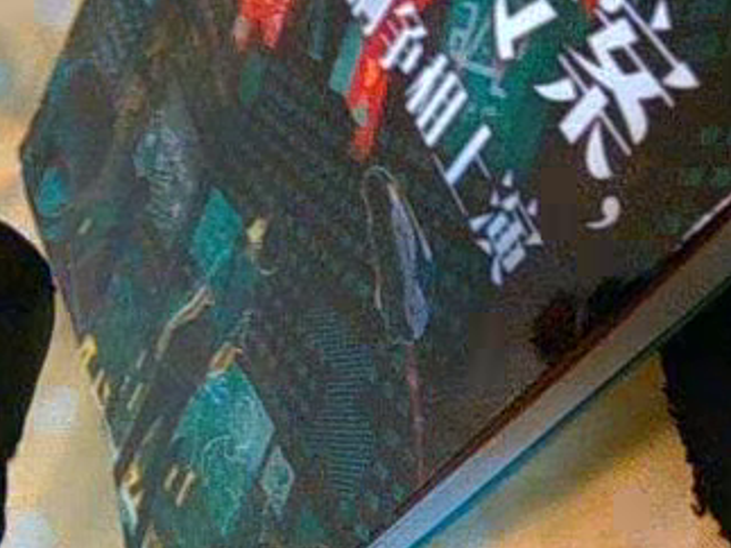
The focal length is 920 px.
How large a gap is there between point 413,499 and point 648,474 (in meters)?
0.027

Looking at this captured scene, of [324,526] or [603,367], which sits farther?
[324,526]

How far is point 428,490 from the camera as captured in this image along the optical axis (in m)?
0.094

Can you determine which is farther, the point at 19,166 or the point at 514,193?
the point at 19,166

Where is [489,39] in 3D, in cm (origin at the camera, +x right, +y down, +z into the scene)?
(1.2, -2.2, 8.6)

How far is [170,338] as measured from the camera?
0.145 m

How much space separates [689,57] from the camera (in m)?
0.069

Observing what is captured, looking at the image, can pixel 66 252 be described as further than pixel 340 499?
Yes

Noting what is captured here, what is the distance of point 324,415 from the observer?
108 mm

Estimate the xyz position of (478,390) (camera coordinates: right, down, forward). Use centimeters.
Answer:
(1.0, 1.0, 8.6)

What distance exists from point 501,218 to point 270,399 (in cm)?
4.6

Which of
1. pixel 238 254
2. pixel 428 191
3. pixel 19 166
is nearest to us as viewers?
pixel 428 191

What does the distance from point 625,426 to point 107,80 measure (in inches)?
4.48

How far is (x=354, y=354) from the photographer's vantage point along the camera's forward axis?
0.336 feet

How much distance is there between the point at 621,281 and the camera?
0.079m

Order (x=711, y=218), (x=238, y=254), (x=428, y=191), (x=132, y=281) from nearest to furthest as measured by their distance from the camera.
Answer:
1. (x=711, y=218)
2. (x=428, y=191)
3. (x=238, y=254)
4. (x=132, y=281)

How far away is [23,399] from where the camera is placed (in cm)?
8.8

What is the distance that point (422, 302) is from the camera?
0.303 feet

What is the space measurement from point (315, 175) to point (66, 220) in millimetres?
91

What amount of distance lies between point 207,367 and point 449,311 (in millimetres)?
56

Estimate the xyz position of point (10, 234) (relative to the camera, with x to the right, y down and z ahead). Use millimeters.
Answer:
(-38, -4, 94)

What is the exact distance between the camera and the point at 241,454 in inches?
4.87
